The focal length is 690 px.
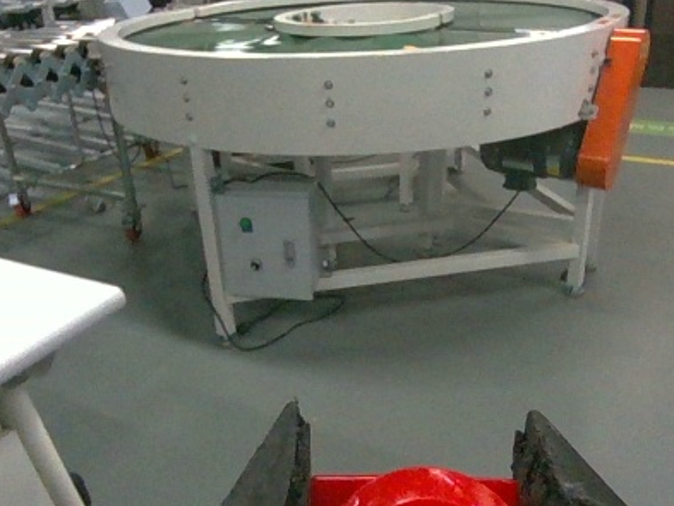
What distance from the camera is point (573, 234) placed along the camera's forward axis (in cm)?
212.5

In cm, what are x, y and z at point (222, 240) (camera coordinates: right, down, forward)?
(-31.2, -3.0, 187.1)

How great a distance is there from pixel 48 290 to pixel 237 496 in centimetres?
74.3

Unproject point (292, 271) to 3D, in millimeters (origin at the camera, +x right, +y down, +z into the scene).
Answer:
(-123, 54, 1884)

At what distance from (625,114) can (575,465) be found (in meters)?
1.96

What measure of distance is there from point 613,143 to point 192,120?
109.6cm

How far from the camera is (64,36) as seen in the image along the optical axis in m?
2.59

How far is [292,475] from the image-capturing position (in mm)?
78

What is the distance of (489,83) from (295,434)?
5.430 ft

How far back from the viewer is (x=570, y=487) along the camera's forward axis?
0.08 metres

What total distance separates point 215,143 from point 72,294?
1.04 meters

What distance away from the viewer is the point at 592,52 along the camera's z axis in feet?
5.89

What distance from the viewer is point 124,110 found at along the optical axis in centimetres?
194.4

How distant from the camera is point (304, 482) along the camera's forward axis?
0.08 meters

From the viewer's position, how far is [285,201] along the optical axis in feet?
5.93

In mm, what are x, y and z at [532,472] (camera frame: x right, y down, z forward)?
(25, 28, 86)

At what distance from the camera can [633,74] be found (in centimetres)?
181.4
